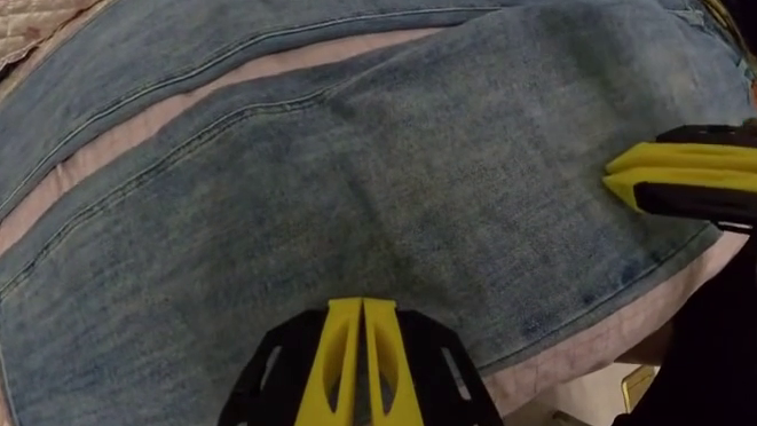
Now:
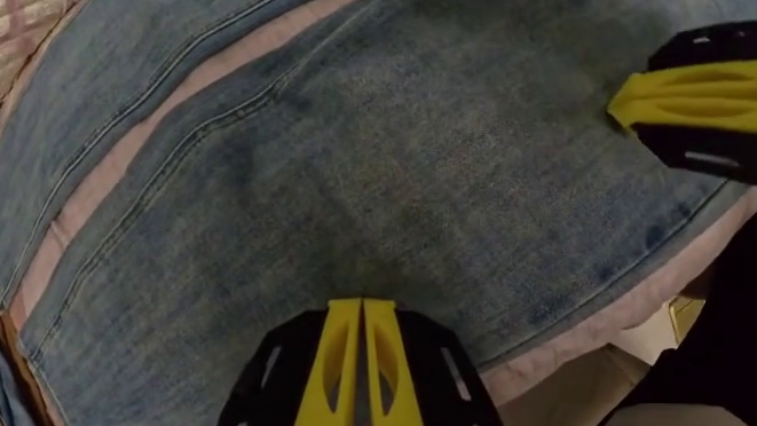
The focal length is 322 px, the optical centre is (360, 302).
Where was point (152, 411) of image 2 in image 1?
[110, 383]
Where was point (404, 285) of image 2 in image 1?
[412, 285]
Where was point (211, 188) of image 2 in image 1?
[244, 161]
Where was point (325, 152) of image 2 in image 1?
[361, 154]
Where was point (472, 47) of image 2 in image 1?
[495, 99]
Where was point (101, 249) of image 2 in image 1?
[106, 198]
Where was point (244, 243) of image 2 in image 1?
[265, 217]
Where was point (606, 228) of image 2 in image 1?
[590, 260]
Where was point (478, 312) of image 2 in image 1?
[477, 317]
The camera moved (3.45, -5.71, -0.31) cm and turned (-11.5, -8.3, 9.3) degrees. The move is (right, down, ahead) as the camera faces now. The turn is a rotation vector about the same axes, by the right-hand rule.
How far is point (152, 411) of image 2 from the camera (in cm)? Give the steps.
Match in image 1: (110, 383)
Lens distortion: too large to triangulate
Depth by eye ≈ 28.0 cm
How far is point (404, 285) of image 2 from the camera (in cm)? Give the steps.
Match in image 1: (412, 285)
Lens distortion: small
With the camera's turn undone = (412, 285) rotated by (11.5, 8.3, -9.3) degrees = (455, 204)
Disparity in y = 204 − 285 = -81 px
Pixels from centre = 204 − 302 = -98 px
Depth = (focal length × move down − pixels from centre × move ahead) ÷ disparity = (322 × (-5.71) − (-98) × (-0.31)) ÷ (-81) = (-1838.62 − 30.38) ÷ (-81) = -1869 ÷ (-81) = 23.1 cm
